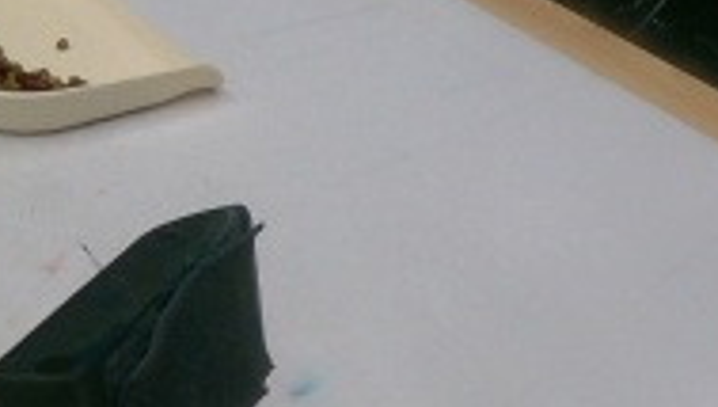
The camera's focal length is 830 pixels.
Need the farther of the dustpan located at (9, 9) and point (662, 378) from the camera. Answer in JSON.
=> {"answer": "dustpan located at (9, 9)"}
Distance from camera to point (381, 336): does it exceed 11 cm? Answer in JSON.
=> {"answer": true}
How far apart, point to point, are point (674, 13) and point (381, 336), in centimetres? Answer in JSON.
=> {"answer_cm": 183.1}
